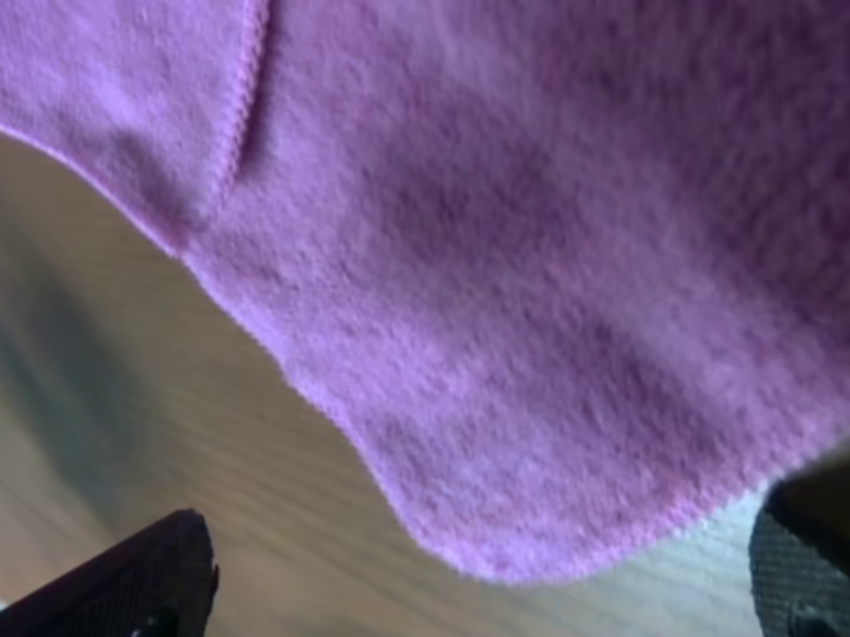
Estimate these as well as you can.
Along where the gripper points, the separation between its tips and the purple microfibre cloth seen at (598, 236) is 0.5 inches.
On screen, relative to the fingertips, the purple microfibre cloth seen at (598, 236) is higher.
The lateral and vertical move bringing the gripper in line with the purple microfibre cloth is 0.7 inches right and 1.9 inches up.
